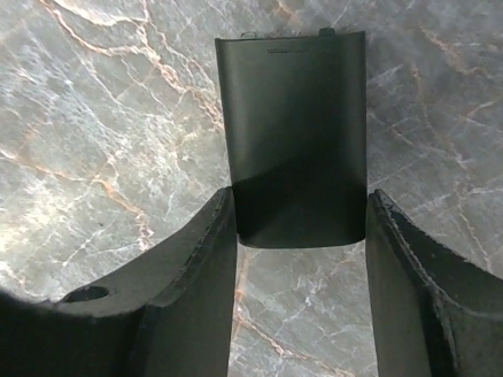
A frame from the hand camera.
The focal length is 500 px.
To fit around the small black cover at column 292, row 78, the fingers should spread 3.8 centimetres.
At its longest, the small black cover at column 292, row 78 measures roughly 6.1 centimetres.
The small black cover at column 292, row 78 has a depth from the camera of 13.0 centimetres.
